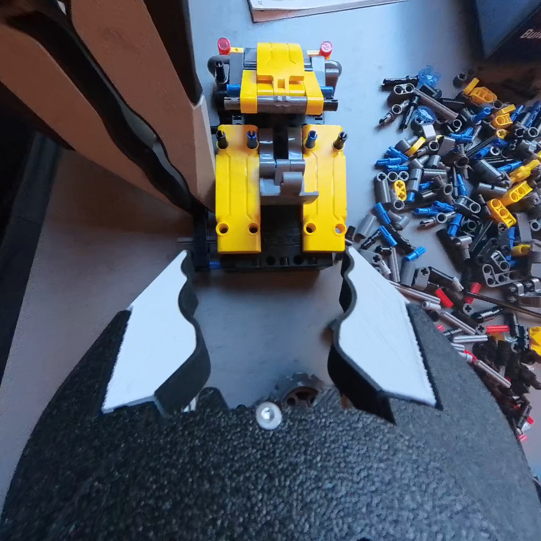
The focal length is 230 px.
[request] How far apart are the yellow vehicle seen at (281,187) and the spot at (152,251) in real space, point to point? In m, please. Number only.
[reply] 0.095
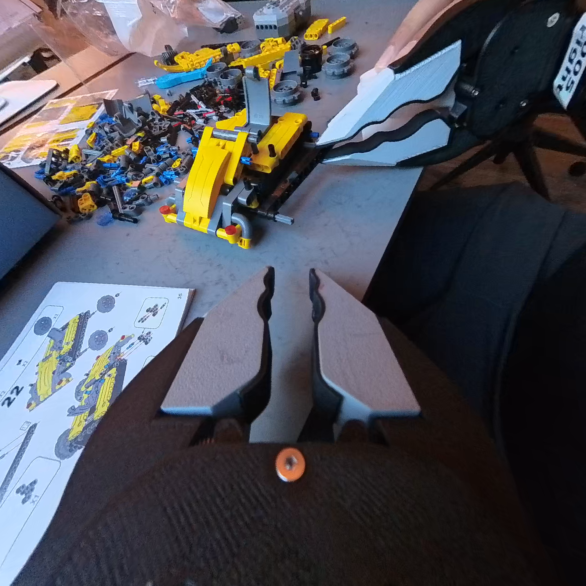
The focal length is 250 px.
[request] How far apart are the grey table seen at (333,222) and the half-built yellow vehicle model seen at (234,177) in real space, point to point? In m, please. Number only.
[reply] 0.082
